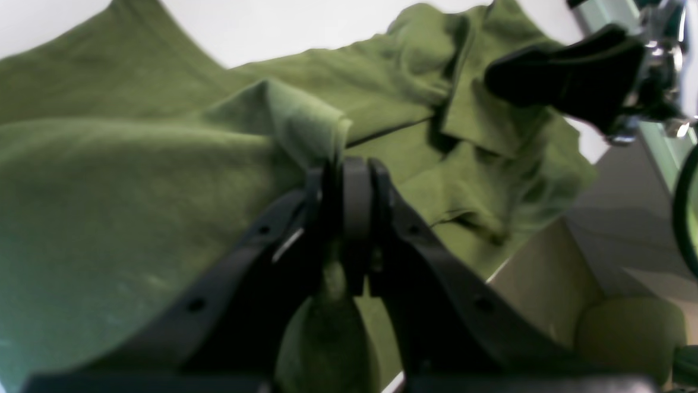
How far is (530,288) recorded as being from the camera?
4.679 ft

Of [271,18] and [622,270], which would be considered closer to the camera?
[271,18]

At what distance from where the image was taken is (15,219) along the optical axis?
11.8 centimetres

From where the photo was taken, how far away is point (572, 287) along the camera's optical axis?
5.140ft

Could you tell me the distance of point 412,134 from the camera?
0.832ft

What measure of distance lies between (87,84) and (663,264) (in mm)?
2174

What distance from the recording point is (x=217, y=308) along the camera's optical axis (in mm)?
60

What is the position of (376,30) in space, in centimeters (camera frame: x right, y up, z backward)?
(2.2, 13.0, -25.5)

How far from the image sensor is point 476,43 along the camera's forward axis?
27.4 cm

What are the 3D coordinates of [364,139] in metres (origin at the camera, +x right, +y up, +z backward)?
(0.011, 0.041, -0.232)

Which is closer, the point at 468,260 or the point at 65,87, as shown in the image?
the point at 65,87

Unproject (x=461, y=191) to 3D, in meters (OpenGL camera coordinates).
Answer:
(0.086, 0.004, -0.248)

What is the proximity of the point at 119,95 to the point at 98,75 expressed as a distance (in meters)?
0.014

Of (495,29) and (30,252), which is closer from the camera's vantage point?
(30,252)

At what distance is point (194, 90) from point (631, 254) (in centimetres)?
210.5

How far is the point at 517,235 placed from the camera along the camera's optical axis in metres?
0.279

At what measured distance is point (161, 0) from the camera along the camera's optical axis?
0.185m

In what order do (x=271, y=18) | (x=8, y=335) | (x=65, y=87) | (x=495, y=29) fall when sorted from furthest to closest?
(x=495, y=29) → (x=271, y=18) → (x=65, y=87) → (x=8, y=335)

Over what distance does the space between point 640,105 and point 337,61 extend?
0.202 m

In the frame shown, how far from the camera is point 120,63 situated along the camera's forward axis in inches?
6.73

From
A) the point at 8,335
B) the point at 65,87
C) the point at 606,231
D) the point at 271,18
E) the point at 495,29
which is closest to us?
the point at 8,335

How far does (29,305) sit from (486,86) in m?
0.301

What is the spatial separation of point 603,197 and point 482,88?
177.4 centimetres
